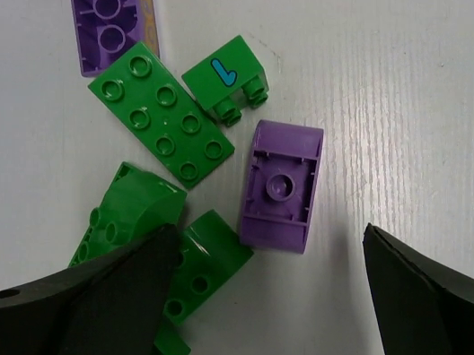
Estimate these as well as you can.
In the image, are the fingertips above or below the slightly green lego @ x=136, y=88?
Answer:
below
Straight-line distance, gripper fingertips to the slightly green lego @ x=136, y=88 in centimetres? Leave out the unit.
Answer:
8.8
